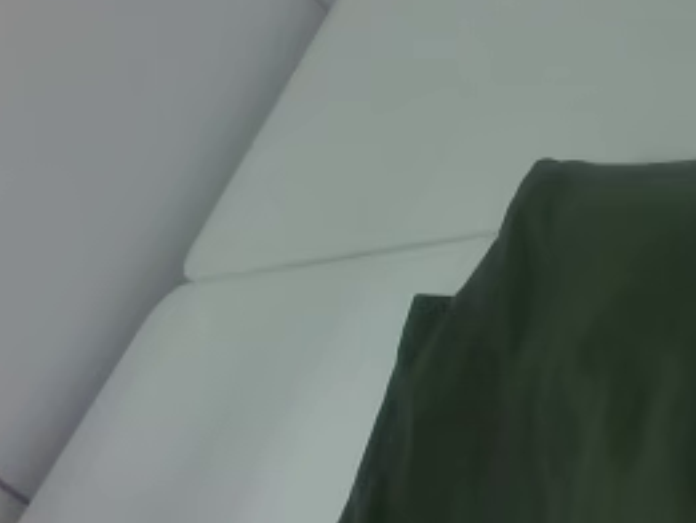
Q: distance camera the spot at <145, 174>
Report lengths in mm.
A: 1041 millimetres
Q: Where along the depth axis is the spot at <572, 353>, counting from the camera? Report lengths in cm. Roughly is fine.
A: 62 centimetres
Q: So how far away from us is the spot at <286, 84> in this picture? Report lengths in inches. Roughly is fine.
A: 43 inches
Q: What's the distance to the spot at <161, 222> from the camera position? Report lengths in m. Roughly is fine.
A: 1.05 metres
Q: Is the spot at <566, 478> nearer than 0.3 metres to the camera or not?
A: No
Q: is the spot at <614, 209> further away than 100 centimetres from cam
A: No
